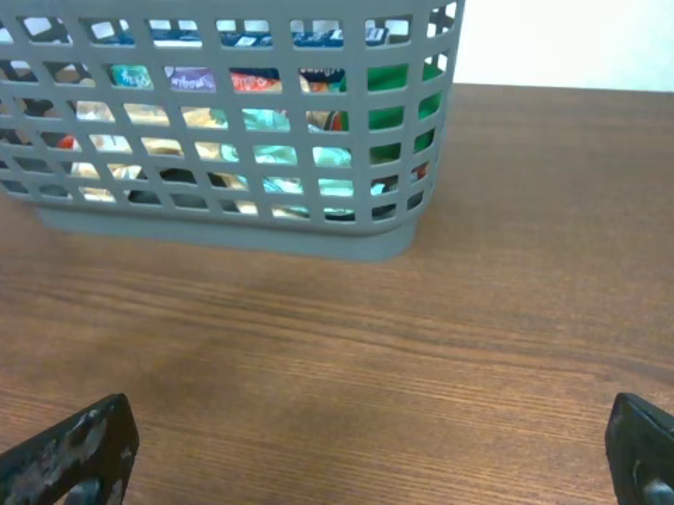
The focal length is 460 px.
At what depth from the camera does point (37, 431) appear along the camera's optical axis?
264 millimetres

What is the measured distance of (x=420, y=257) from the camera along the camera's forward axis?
33.8 centimetres

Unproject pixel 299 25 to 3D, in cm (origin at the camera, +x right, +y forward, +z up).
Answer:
(-1.7, 21.6, 10.7)

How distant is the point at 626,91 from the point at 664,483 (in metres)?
0.590

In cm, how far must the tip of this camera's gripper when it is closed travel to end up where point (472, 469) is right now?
15.8

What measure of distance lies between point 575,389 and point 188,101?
268 mm

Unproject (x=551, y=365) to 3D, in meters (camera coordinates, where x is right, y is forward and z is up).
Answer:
(0.127, 0.259, -0.067)

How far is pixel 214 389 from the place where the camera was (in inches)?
10.68

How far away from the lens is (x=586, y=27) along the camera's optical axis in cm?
49.1

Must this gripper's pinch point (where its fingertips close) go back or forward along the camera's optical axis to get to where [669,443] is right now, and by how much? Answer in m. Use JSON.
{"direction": "back", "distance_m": 0.029}

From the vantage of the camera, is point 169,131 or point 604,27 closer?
point 169,131

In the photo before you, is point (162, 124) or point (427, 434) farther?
point (162, 124)

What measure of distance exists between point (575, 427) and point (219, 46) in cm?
26.5

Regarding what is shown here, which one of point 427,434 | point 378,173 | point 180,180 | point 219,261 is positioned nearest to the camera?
point 427,434

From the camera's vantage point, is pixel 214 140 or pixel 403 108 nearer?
pixel 403 108

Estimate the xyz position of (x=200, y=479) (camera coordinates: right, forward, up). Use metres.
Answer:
(-0.068, 0.234, -0.114)

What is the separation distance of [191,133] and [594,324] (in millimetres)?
274

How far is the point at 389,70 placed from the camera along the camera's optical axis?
231 mm

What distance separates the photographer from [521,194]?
15.19 inches

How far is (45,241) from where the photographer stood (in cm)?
39.3

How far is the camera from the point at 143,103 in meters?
0.263

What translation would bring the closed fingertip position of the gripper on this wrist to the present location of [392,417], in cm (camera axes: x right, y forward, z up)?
(2.3, 15.2, -5.5)

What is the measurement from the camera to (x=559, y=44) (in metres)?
0.510

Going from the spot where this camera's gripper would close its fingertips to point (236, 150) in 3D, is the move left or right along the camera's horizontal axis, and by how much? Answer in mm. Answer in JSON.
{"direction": "left", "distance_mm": 66}

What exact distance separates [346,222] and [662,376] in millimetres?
210

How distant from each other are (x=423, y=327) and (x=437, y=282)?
0.135 feet

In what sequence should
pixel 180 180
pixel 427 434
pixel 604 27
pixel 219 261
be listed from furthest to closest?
1. pixel 604 27
2. pixel 219 261
3. pixel 180 180
4. pixel 427 434
